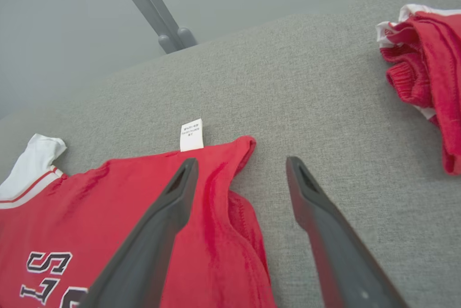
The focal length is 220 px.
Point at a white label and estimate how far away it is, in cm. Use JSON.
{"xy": [192, 132], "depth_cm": 23.4}
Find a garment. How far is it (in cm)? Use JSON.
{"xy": [53, 235], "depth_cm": 25.3}
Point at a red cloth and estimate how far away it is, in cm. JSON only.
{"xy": [453, 75], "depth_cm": 14.1}
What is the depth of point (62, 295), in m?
0.217
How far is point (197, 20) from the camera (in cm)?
63.6
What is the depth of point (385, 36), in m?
0.191
